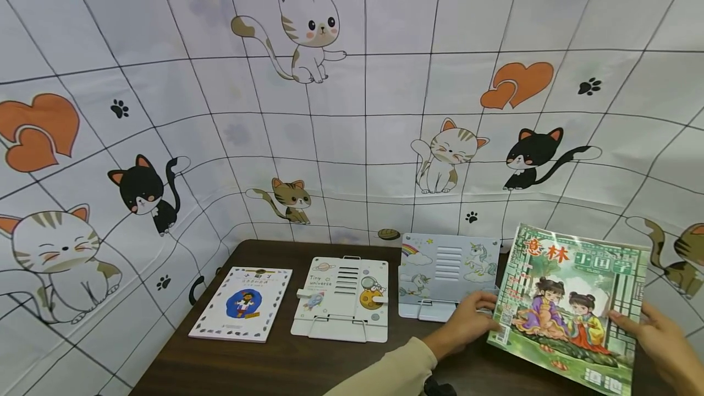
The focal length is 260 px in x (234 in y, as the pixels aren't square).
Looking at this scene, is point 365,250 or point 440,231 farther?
point 365,250

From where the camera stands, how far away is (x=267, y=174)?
700 mm

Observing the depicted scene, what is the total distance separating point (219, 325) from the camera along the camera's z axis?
0.59 m

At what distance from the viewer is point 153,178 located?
538 millimetres

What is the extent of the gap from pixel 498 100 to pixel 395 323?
0.56m

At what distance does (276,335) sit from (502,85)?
28.65 inches

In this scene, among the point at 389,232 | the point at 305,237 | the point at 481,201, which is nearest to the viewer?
the point at 481,201

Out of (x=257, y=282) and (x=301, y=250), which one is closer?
(x=257, y=282)

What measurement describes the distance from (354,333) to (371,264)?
197mm

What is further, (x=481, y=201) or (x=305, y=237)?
(x=305, y=237)

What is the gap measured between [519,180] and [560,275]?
24.5cm

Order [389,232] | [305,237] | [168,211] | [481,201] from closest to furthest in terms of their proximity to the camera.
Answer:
1. [168,211]
2. [481,201]
3. [389,232]
4. [305,237]

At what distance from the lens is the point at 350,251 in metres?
0.78

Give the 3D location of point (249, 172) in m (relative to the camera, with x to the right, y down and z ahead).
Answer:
(-0.280, -0.075, 0.698)

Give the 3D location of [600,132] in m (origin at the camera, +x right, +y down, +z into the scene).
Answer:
(0.505, -0.150, 0.545)

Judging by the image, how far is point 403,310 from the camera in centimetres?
60.3

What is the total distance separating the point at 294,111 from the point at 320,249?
44.0 cm

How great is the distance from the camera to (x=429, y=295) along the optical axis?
61.0 centimetres

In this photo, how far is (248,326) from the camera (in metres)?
0.58

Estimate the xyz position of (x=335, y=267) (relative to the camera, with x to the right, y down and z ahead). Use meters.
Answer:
(-0.056, 0.208, 0.714)

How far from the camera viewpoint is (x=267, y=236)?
2.754ft

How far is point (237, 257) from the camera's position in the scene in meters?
0.78

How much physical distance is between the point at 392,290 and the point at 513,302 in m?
0.25
